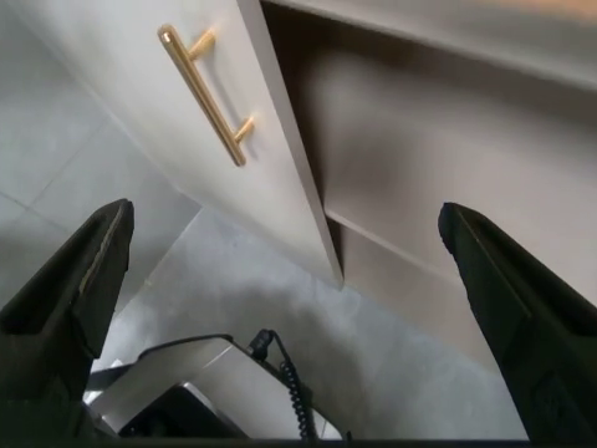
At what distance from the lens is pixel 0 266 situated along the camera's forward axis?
2.084 feet

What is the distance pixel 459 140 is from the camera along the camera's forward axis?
476 mm

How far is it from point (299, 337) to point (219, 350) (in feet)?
0.553

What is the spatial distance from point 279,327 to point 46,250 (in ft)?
1.587

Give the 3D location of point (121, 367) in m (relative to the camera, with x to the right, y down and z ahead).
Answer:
(-0.376, 0.305, 0.817)

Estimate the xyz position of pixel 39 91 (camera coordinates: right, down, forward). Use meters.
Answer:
(-0.374, -0.191, 0.543)

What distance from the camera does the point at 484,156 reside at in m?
0.464

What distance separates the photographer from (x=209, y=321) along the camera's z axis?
91.6 centimetres

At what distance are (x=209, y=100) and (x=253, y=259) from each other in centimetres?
65.9

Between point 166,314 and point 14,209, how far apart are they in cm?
44.5

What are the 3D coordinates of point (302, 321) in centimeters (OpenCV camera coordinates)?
(0.5, 20.7, 85.9)

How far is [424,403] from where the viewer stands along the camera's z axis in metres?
0.736

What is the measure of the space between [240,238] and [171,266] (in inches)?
7.55

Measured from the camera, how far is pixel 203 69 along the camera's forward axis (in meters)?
0.316

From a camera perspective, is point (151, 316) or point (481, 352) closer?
point (481, 352)

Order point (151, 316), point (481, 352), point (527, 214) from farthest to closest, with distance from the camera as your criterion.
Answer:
point (151, 316), point (481, 352), point (527, 214)

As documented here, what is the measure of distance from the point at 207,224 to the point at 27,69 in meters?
0.539

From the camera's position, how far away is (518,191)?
445 mm

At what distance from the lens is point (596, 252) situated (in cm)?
40.8

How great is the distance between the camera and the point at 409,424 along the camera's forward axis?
731 millimetres

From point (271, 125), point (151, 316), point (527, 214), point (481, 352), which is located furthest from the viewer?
point (151, 316)

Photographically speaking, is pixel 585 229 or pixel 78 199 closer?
pixel 585 229

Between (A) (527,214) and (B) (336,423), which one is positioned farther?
(B) (336,423)
